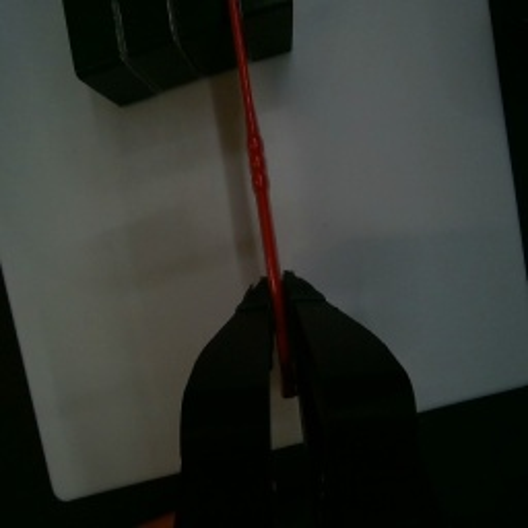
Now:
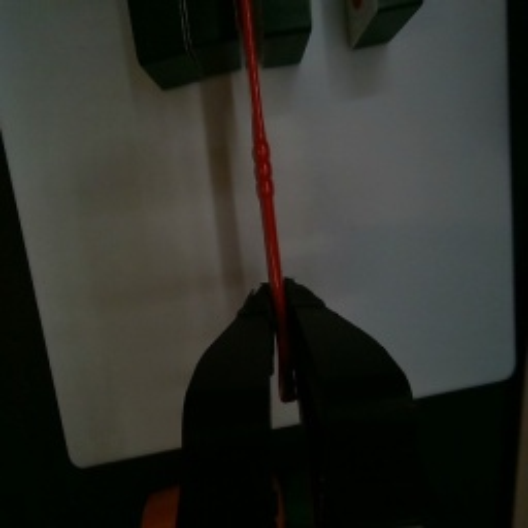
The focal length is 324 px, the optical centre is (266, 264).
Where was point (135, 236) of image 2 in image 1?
[87, 247]
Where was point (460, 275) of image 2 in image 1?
[479, 253]
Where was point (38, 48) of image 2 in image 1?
out of view
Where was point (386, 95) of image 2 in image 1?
[362, 43]
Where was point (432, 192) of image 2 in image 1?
[431, 153]
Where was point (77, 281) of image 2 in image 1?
[33, 302]
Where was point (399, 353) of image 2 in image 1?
[404, 359]
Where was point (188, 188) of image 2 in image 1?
[140, 187]
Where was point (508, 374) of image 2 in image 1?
out of view
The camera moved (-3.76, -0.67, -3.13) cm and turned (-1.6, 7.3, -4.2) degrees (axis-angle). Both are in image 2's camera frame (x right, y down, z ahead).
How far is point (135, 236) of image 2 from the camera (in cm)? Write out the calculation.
In image 1: (87, 247)
Lens distortion: small, but non-square pixels can throw off triangulation
Estimated depth: about 18.5 cm
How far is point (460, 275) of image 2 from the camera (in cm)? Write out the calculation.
In image 1: (479, 253)
Lens distortion: small
Corrected for the turn = (479, 253) rotated by (1.6, -7.3, 4.2) degrees = (425, 258)
Disparity in x = 425 - 460 = -35 px
Pixels from centre = 425 - 266 = 159 px
Depth = (focal length * move right - pixels from centre * move ahead) / disparity = (324 * (-3.76) - 159 * (-3.13)) / (-35) = (-1218.24 - (-497.67)) / (-35) = -720.57 / (-35) = 20.6 cm
